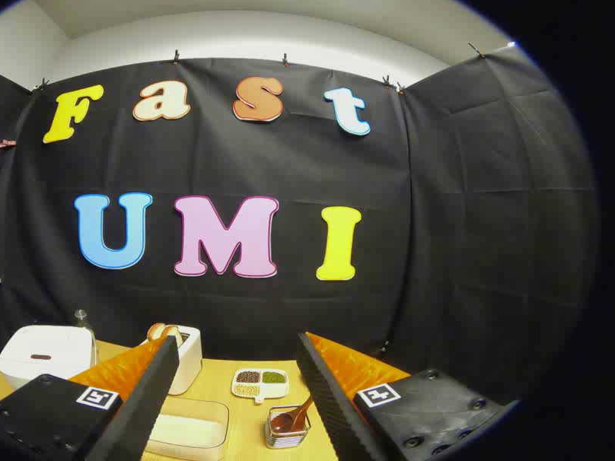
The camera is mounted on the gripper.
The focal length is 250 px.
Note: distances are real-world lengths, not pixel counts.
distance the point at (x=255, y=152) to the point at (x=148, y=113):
18 in
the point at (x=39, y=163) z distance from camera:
18 in
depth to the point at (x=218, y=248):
31 in
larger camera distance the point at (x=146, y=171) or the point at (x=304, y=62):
the point at (x=304, y=62)
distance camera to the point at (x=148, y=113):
26 in
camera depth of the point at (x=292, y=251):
34 in
